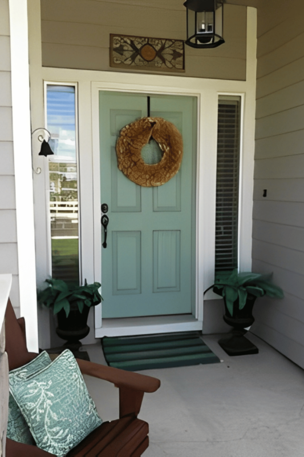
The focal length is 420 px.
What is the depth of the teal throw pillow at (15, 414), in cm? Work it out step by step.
Opposite edges: (43, 351), (25, 443)
Actual size ≈ 33.2 cm
Size in pixels = √((43 - 25)² + (443 - 351)²) = 94 px
Depth = focal length · actual size / size in pixels = 420 · 33.2 / 94 = 148.3 cm
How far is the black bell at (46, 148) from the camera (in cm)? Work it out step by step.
Opposite edges: (44, 139), (44, 156)
Actual size ≈ 11.8 cm
Size in pixels = 156 - 139 = 17 px
Depth = focal length · actual size / size in pixels = 420 · 11.8 / 17 = 291.5 cm
